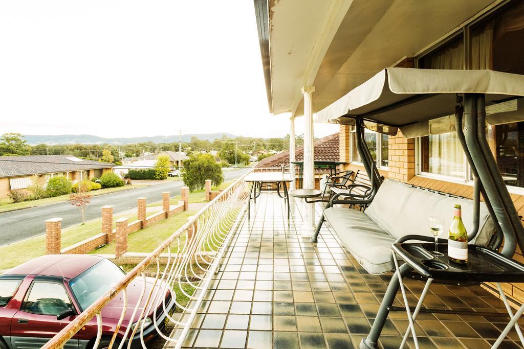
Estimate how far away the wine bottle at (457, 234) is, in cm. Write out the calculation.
Edges: (457, 204), (457, 264)
Physical span ≈ 30.1 cm
Apparent span = 264 - 204 = 60 px
Focal length ≈ 250 px
Depth = focal length · physical span / apparent span = 250 · 30.1 / 60 = 125.4 cm
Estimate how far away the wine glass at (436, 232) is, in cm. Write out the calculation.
Edges: (436, 218), (436, 256)
Physical span ≈ 21.1 cm
Apparent span = 256 - 218 = 38 px
Depth = focal length · physical span / apparent span = 250 · 21.1 / 38 = 138.8 cm
